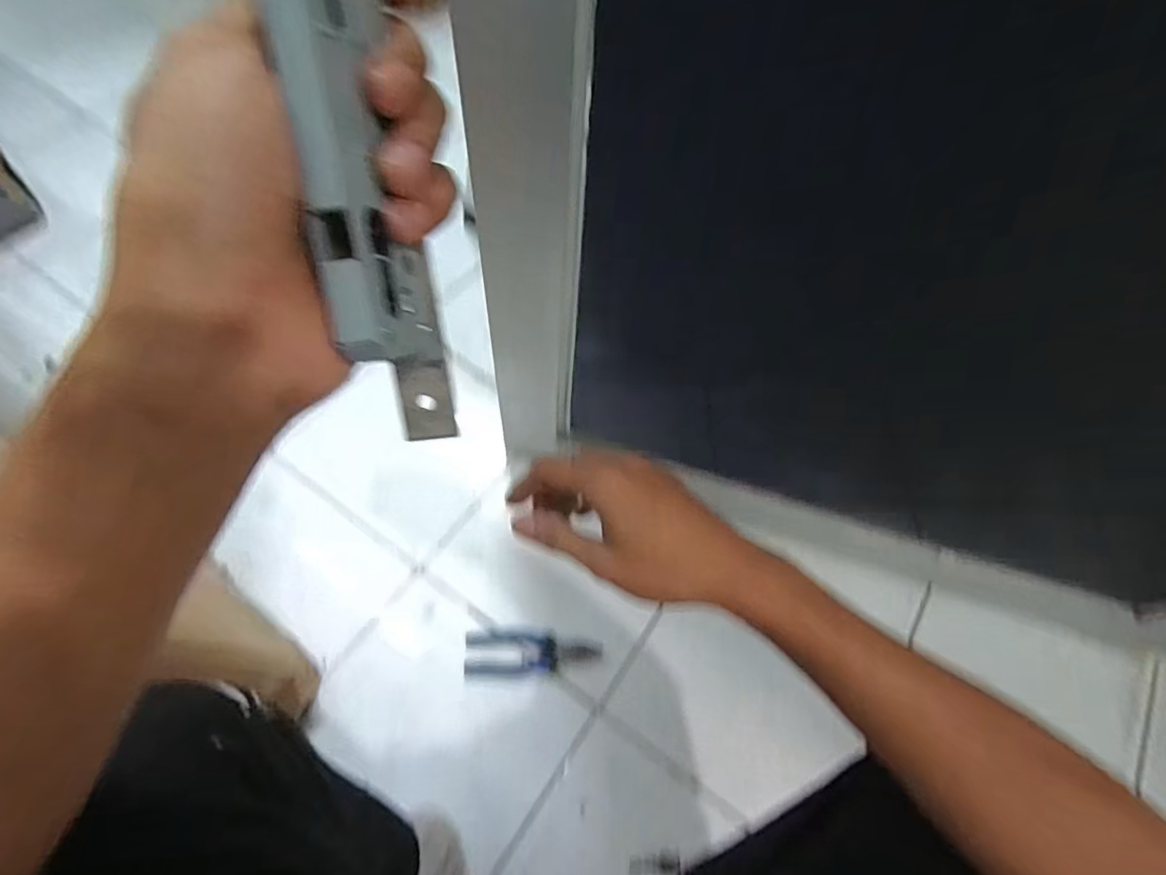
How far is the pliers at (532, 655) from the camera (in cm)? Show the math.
Edge pixels: (468, 652), (602, 652)
Physical size across the view ≈ 17.2 cm
Apparent size = 602 - 468 = 134 px
Focal length ≈ 570 px
Distance = focal length · physical size / apparent size = 570 · 17.2 / 134 = 73.2 cm
